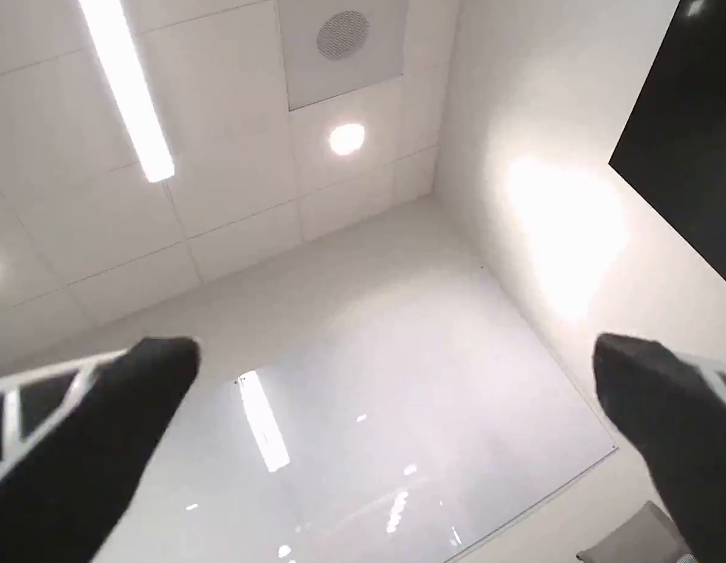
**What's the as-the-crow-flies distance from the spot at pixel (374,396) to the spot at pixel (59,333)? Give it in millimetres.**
That's roughly 1682 mm.

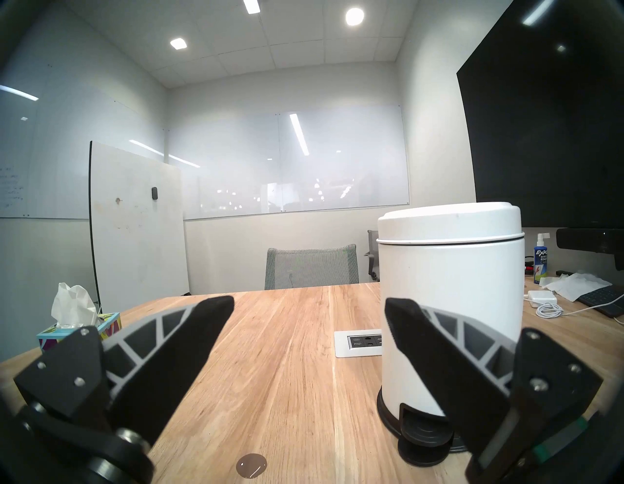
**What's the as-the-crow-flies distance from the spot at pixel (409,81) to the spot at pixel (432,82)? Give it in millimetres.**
That's roughly 595 mm.

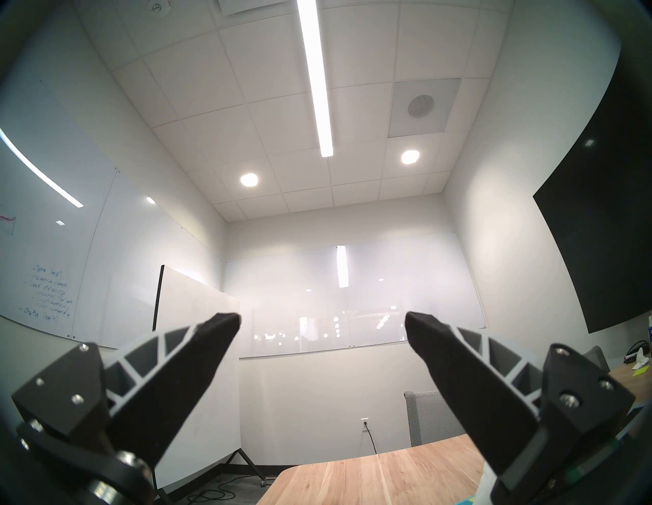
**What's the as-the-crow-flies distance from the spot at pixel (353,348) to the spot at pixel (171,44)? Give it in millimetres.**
That's roughly 3106 mm.

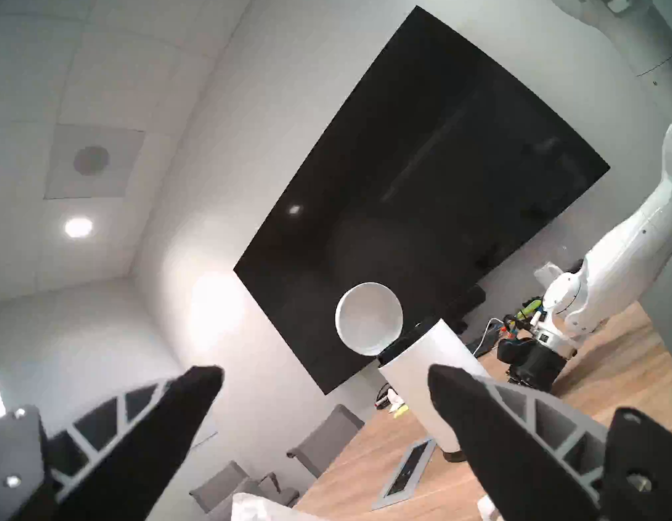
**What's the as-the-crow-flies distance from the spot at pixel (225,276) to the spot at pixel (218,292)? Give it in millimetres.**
That's roughly 157 mm.

